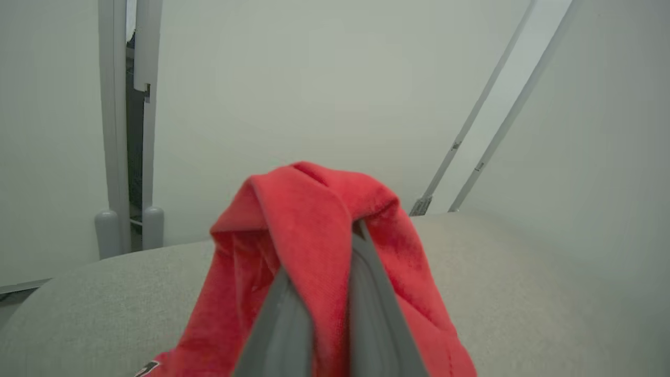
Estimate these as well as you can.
* **viewer distance to point (216, 173):** 575 mm.
* **viewer distance to point (96, 227):** 494 mm.
* **viewer distance to point (583, 59):** 714 mm.
* **viewer distance to point (524, 223):** 862 mm.
* **viewer distance to point (559, 73):** 767 mm.
* **viewer distance to point (390, 51):** 629 mm.
